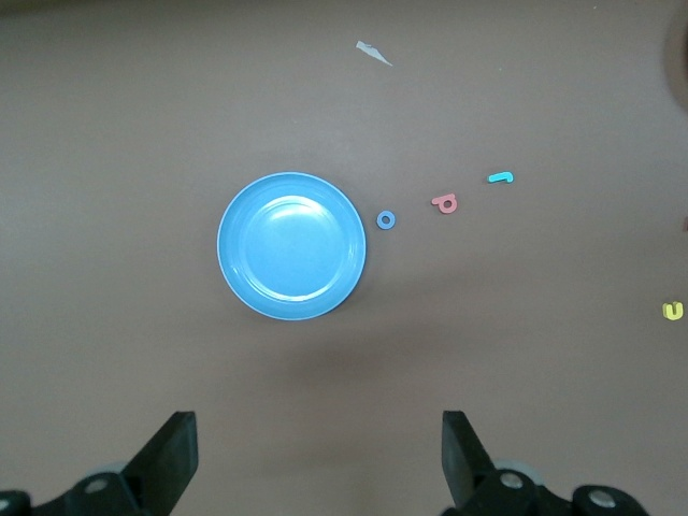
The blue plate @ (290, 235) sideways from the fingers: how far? left: 2.7 in
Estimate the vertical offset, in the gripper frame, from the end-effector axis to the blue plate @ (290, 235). up: 2.5 in
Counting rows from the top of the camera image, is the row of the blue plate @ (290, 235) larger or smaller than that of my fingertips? smaller
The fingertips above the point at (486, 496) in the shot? yes
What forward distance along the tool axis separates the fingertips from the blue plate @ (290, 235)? 16.3 in
